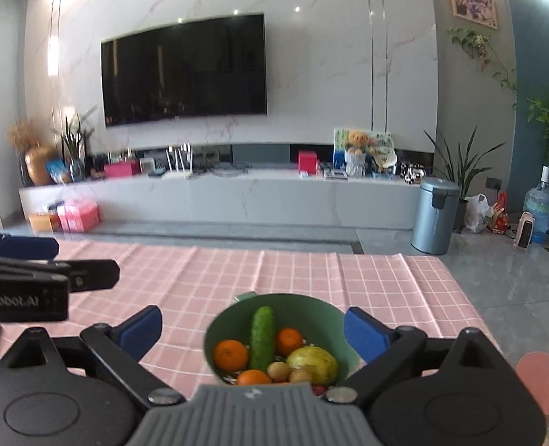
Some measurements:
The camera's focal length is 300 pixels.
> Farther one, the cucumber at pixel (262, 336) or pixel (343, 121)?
Pixel (343, 121) is deeper.
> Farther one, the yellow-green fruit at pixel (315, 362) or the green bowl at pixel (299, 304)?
The green bowl is deeper.
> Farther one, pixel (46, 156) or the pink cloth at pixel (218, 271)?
Pixel (46, 156) is deeper.
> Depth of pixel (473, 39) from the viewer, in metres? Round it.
Its depth is about 1.5 m.
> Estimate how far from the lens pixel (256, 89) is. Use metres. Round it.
1.8 m from the camera.
